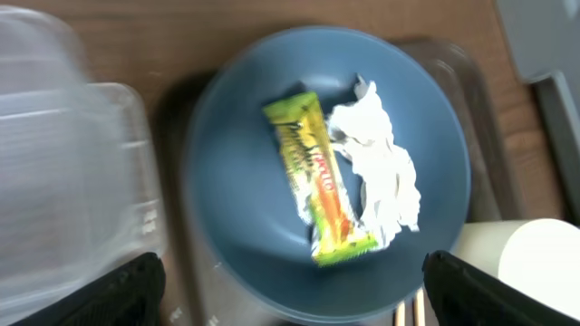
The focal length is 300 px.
camera depth of the surface at <308, 95> (cm)	22.4
can see the wrapper	yes
estimated depth of the surface at <340, 86> (cm)	23.9
pixel of the blue dish	<235, 163>
